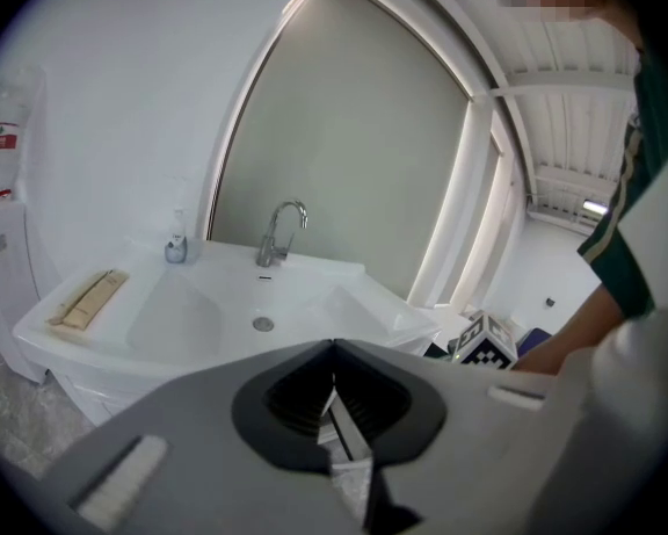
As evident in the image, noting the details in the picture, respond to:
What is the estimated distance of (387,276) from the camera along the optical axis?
4.167 ft

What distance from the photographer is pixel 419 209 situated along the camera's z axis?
1.159 m

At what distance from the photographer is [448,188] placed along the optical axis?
4.076ft

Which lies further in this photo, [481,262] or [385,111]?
[481,262]

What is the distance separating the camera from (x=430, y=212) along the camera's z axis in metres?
1.236

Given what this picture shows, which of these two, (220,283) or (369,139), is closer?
(220,283)

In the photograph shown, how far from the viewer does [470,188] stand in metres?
1.129

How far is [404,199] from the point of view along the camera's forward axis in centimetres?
105.3

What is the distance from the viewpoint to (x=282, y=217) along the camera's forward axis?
76.1 cm

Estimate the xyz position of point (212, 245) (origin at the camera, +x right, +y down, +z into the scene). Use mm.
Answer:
(-418, -73, 525)

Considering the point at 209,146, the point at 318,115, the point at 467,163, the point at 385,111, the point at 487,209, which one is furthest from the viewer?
the point at 487,209

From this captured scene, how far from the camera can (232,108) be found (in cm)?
42.9

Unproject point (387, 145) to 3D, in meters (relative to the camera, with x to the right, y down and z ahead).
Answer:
(0.314, -0.693, 0.848)

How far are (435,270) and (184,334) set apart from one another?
5.245 feet

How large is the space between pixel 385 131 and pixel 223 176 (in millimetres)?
873

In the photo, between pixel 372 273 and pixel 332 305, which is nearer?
pixel 332 305

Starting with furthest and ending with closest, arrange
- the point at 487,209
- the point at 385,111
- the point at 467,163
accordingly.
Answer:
the point at 487,209, the point at 467,163, the point at 385,111

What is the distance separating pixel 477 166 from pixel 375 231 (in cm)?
111.6

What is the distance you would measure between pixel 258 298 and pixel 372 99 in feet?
3.677

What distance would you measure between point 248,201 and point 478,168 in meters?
1.722

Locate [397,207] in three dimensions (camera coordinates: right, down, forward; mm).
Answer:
(409, -386, 1054)

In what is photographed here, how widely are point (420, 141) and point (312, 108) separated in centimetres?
75.5

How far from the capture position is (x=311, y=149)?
69.1 centimetres
